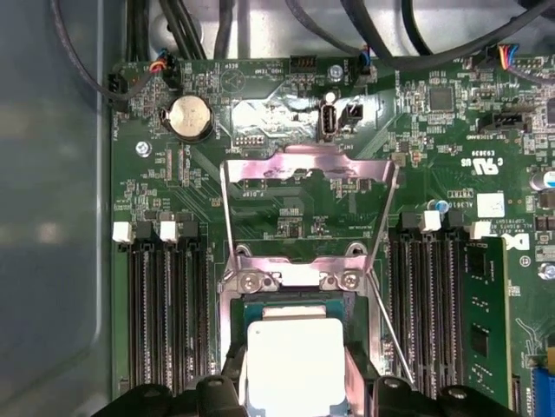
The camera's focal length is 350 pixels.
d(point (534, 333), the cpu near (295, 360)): 12.1 centimetres.
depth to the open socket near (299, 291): 16.1 centimetres.
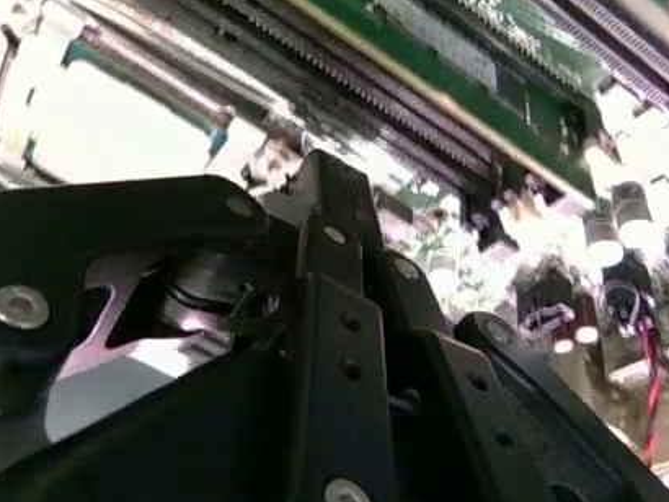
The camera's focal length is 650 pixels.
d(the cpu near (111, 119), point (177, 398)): 10.2 centimetres.
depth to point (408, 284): 12.5 centimetres.
